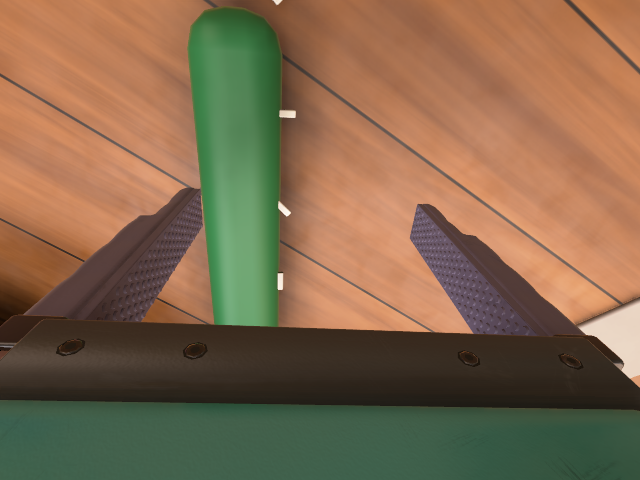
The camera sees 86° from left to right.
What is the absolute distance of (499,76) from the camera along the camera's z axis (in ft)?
0.80

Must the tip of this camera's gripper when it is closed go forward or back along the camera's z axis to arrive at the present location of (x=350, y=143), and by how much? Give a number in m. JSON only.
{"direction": "forward", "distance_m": 0.062}

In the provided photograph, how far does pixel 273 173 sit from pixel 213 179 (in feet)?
0.14

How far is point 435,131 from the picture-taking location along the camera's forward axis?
262 mm

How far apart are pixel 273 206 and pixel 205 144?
2.53 inches

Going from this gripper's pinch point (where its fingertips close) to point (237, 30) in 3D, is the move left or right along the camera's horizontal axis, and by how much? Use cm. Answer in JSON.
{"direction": "left", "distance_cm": 4.2}

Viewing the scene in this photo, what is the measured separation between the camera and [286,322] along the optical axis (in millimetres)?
356

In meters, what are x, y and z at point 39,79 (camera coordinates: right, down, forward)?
(-0.213, -0.122, 0.259)

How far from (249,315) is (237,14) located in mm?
217

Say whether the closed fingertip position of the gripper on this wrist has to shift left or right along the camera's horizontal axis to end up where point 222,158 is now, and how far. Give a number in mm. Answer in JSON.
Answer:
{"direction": "left", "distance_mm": 59}

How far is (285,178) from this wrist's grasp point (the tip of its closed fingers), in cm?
8.8

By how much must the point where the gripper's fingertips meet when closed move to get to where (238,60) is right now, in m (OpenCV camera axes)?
(-0.042, -0.091, -0.005)

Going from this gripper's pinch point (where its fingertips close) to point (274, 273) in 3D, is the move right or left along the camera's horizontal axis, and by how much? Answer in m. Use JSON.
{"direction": "left", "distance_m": 0.033}

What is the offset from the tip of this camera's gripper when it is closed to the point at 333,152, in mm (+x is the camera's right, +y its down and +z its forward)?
(17, -55, 66)

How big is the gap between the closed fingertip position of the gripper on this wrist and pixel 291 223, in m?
0.10

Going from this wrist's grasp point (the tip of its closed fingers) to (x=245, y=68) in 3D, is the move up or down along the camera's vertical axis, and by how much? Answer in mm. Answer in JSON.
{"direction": "up", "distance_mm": 88}

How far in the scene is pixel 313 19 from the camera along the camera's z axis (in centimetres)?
23.3

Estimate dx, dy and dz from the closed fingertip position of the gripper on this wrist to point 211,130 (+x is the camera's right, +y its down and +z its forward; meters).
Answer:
(-0.064, -0.055, 0.012)

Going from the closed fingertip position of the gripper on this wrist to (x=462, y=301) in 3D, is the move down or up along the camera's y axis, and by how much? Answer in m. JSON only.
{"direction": "down", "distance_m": 0.042}

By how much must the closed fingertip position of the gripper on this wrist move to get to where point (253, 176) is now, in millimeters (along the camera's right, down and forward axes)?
(-40, -29, 29)
